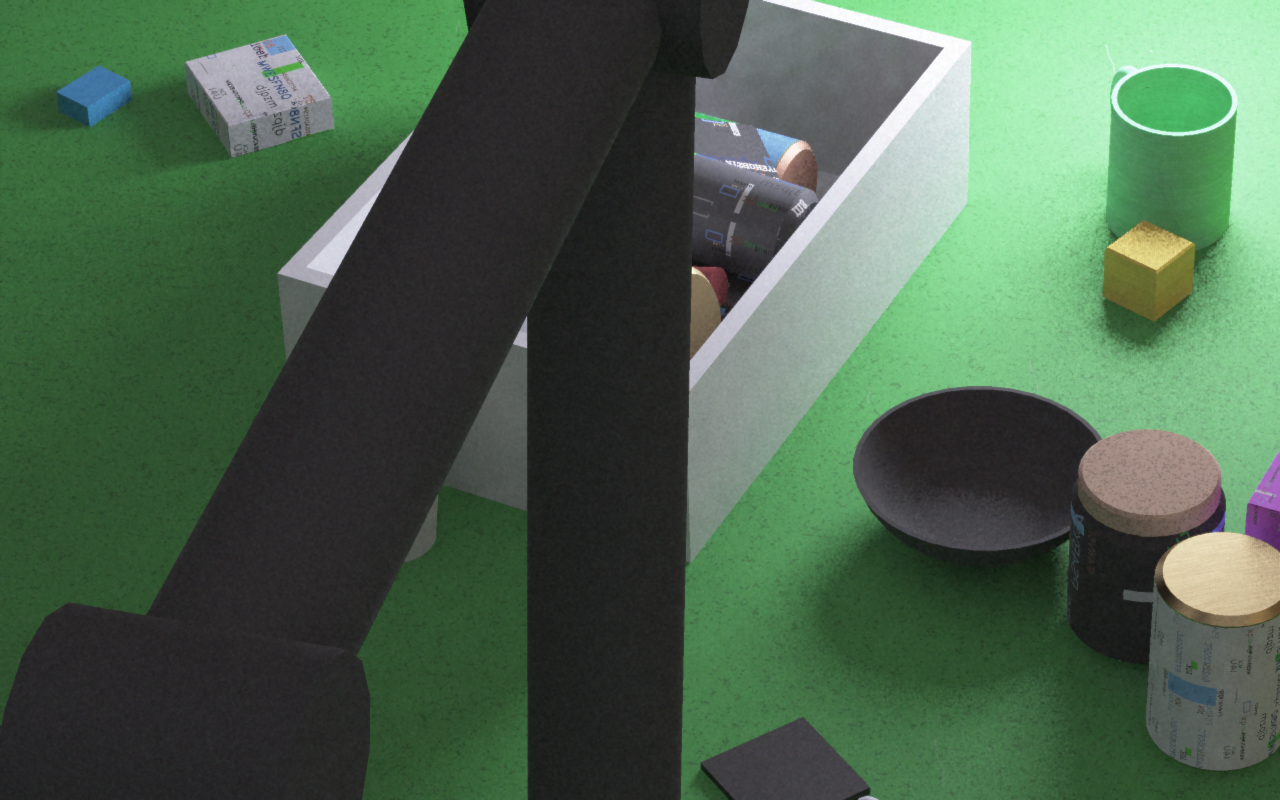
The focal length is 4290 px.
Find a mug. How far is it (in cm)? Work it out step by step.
Pixel: (1171, 151)
Edges: (1164, 229), (1176, 64)
Size in the image = √((1176 − 1164)² + (229 − 64)²) = 165 px
True size ≈ 10.4 cm
Depth = focal length × true size ÷ size in the image = 4290 × 10.4 ÷ 165 = 270.4 cm
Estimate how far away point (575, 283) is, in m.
1.758
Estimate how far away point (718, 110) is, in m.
2.710
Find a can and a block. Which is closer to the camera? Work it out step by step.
Can: pixel (1216, 652), depth ≈ 221.1 cm
Block: pixel (1148, 270), depth ≈ 255.1 cm
Compare the depths: 221.1 < 255.1
Closer: can
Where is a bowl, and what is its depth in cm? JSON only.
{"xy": [974, 473], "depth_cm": 245.9}
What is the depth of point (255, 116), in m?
2.723
